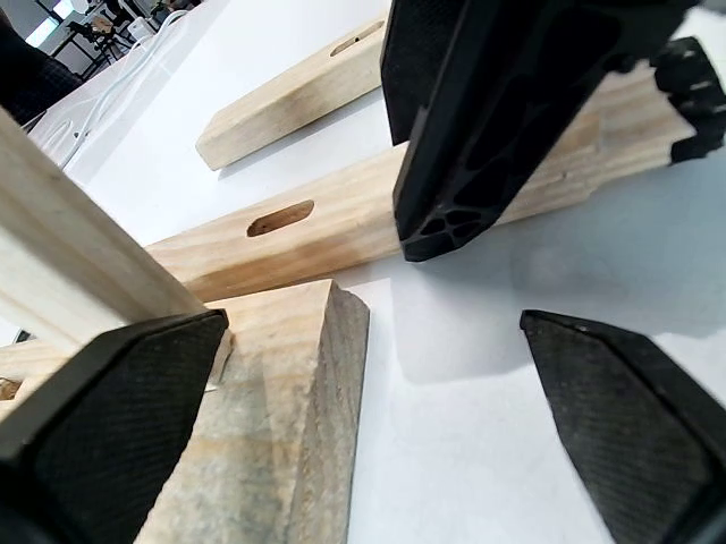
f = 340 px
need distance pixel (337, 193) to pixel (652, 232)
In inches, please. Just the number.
4.0
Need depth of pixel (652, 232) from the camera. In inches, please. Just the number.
3.9
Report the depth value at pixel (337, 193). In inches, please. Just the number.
5.0
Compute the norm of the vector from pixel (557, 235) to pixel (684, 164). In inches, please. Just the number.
1.6
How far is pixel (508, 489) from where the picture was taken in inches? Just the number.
3.3
